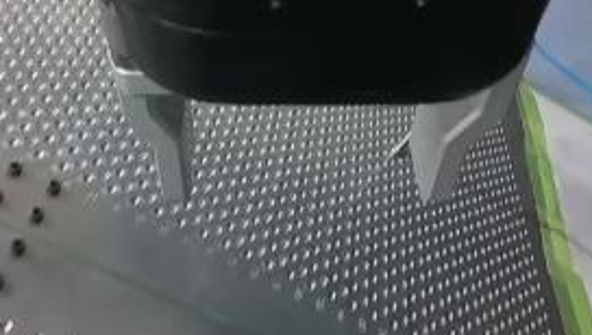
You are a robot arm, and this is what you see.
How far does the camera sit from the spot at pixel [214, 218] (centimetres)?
~54.0 cm.

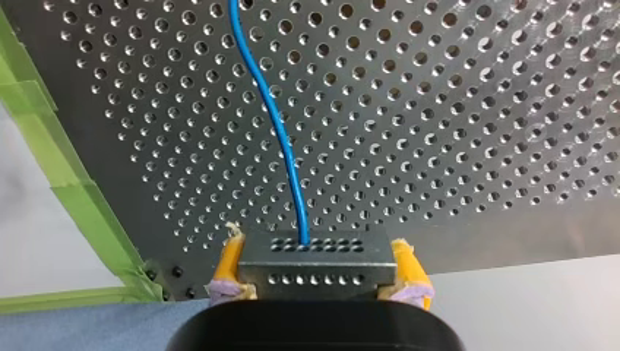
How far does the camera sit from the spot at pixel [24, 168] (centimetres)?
~37.7 cm.

